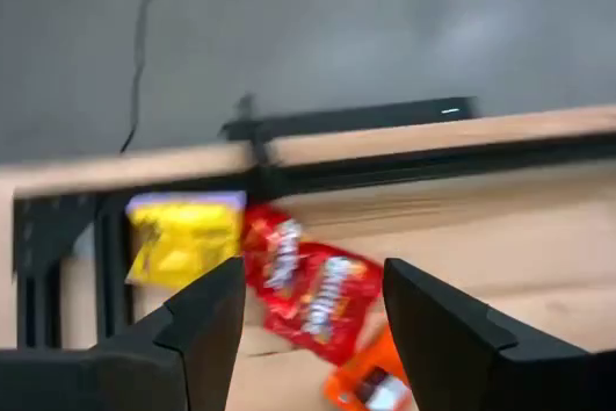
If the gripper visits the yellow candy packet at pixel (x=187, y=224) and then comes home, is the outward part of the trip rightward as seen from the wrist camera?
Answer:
No.
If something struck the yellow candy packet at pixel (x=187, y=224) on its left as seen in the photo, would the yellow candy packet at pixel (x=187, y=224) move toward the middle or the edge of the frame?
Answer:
The middle.
